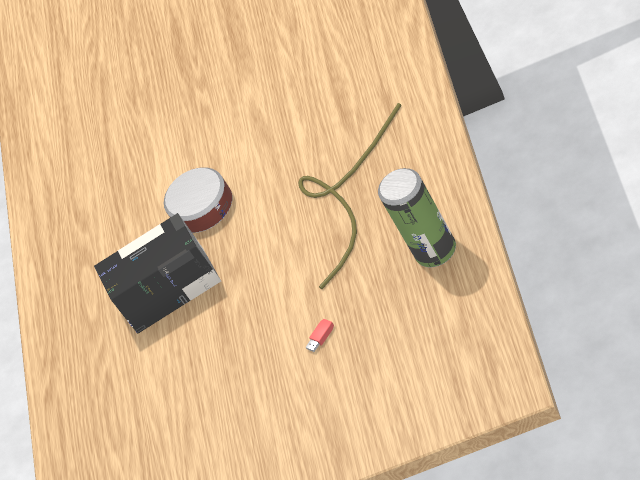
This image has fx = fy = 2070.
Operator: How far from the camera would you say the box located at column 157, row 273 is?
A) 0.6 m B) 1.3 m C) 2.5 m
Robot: C)
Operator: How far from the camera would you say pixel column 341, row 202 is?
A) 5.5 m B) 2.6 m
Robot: B)
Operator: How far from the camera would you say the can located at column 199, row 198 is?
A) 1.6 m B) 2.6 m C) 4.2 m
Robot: B)
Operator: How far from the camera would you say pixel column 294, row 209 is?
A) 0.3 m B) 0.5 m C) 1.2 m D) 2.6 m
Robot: D)
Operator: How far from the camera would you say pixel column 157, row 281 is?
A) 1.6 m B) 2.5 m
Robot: B)
